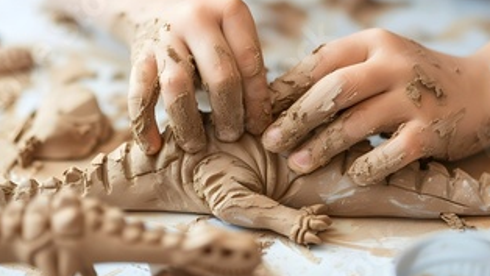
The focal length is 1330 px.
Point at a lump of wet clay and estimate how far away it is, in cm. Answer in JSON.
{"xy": [63, 127], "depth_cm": 80.7}
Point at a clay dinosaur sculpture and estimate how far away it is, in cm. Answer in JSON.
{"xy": [287, 194], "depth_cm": 75.1}
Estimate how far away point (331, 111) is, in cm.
73.5
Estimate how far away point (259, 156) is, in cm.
75.2
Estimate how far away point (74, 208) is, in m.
0.642
